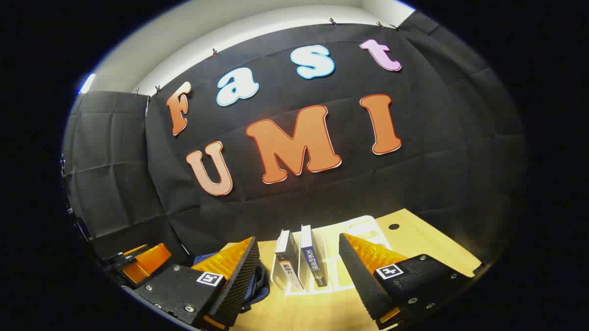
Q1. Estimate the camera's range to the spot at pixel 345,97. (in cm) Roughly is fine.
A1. 35 cm.

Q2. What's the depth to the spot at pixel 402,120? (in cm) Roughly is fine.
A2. 36 cm.

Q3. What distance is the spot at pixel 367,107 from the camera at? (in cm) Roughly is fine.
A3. 36 cm.

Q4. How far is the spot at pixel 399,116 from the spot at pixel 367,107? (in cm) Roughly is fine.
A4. 11 cm.

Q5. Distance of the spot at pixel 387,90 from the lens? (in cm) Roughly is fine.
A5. 34 cm.

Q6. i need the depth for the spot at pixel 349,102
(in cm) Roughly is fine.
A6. 36 cm.

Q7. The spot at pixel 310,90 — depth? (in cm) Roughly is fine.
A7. 35 cm.

